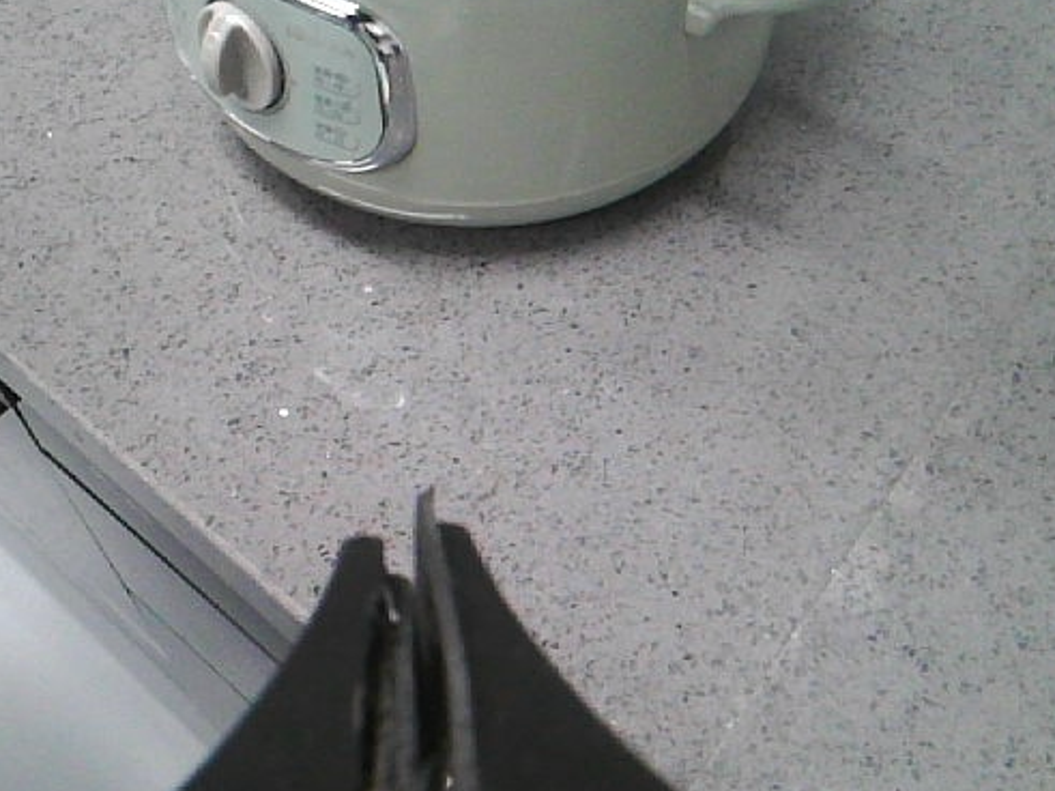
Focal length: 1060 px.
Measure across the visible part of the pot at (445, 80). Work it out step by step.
True size ≈ 21.8 cm
Opposite edges: (172, 30), (770, 30)
Size in the image = 770 - 172 = 598 px
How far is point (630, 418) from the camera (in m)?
0.38
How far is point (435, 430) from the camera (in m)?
0.37
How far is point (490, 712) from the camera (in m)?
0.08
